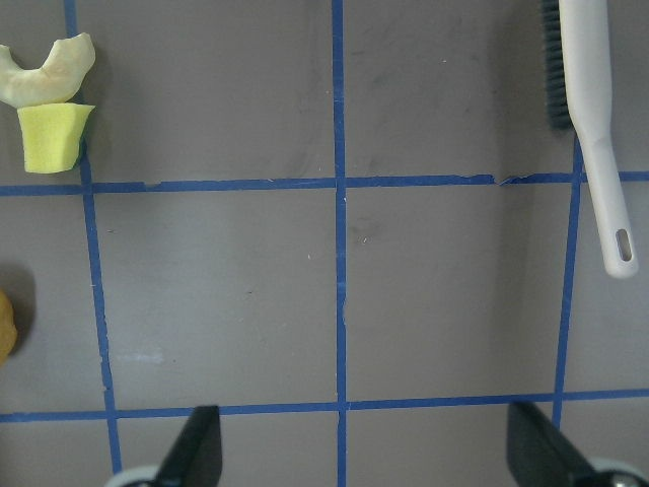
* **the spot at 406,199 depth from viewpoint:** 464 millimetres.
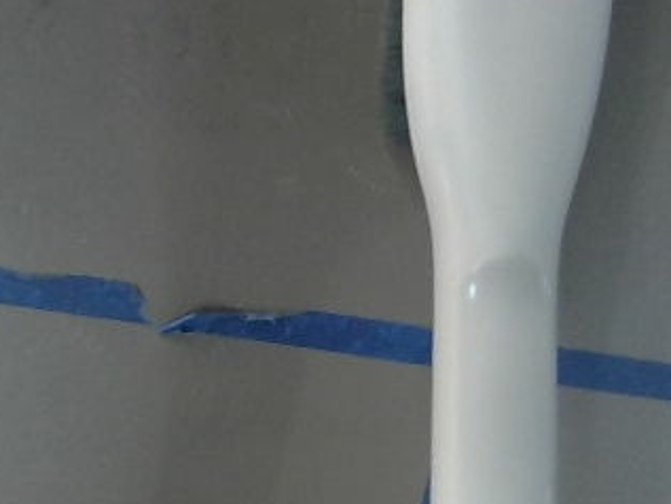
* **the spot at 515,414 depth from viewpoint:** 180 millimetres.
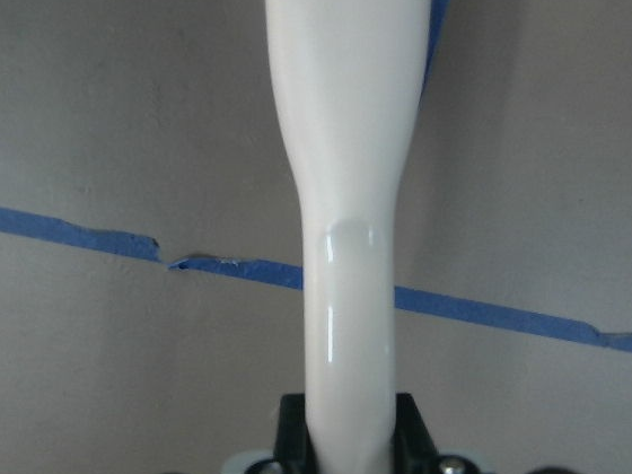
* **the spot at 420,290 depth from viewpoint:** 244 millimetres.
